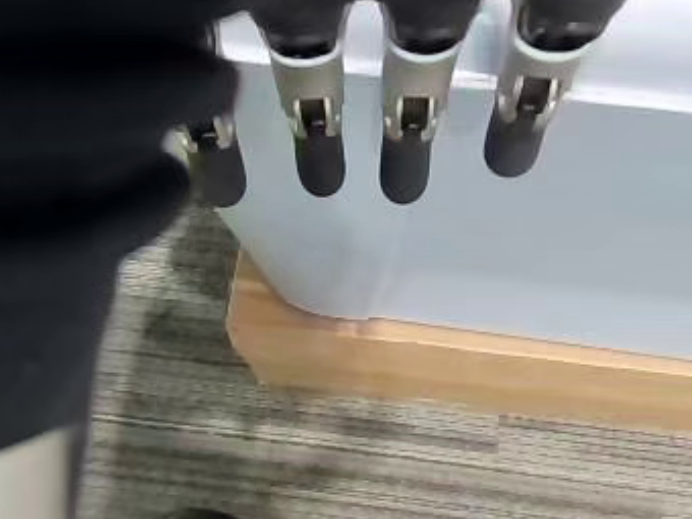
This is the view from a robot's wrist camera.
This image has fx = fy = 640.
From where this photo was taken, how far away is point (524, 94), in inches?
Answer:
6
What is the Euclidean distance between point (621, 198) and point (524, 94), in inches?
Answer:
4
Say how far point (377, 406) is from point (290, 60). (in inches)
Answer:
20
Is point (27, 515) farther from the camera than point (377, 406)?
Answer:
no
